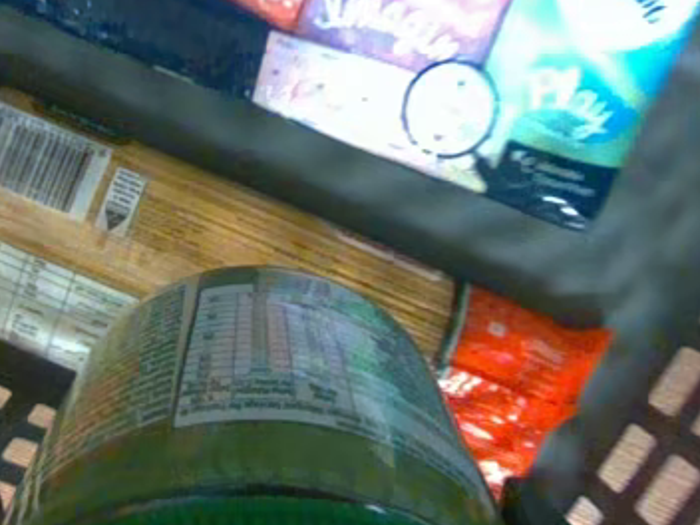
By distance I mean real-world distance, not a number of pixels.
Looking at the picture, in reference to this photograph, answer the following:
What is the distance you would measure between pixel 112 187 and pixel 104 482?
0.159 m

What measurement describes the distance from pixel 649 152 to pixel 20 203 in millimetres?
226

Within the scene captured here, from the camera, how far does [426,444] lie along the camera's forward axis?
7.8 centimetres

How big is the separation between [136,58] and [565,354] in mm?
185

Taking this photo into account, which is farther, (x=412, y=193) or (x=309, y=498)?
(x=412, y=193)

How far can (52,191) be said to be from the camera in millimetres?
202

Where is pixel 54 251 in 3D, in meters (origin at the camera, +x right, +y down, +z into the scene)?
(-0.099, -0.004, 0.205)

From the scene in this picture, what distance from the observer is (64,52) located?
211mm

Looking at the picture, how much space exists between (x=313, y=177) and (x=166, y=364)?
0.528ft

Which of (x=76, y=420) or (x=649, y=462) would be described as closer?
(x=76, y=420)

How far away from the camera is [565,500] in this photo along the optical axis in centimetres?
26.9

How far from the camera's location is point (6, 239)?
0.202 m

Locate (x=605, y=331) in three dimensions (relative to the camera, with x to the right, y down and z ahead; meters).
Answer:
(0.098, 0.027, 0.265)

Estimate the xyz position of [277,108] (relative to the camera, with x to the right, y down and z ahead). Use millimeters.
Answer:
(-21, -43, 182)

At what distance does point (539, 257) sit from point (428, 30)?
0.111 meters

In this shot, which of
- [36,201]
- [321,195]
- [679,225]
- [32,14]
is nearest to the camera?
[32,14]

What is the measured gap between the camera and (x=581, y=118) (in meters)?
0.195

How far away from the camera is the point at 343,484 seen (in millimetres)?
64

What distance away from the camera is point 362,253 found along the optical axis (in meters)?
0.232

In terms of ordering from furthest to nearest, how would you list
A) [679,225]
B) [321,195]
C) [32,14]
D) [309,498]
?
[679,225] > [321,195] > [32,14] > [309,498]

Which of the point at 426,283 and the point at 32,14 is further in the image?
the point at 426,283

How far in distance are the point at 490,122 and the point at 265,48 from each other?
66mm

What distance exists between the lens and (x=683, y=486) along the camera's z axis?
0.766 ft
